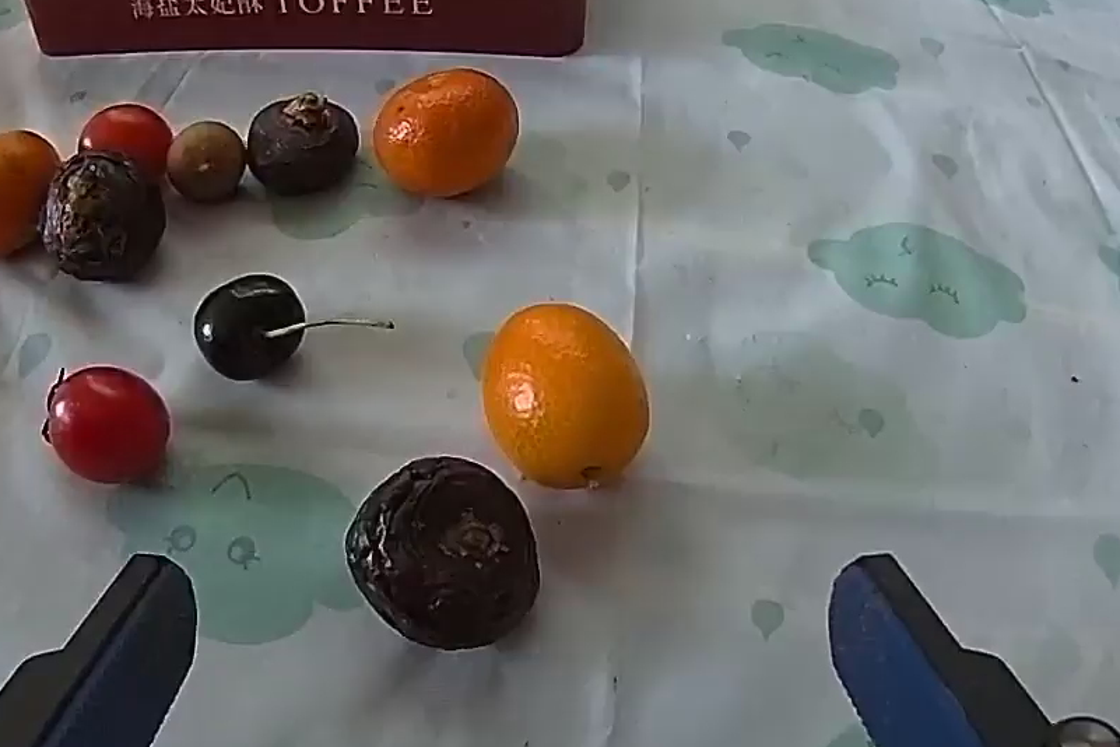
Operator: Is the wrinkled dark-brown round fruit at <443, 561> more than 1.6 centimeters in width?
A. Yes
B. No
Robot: A
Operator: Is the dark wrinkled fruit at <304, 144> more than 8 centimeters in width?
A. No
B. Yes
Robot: A
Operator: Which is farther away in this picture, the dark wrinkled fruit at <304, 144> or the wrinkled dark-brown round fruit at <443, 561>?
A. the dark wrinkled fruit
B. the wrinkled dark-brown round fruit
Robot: A
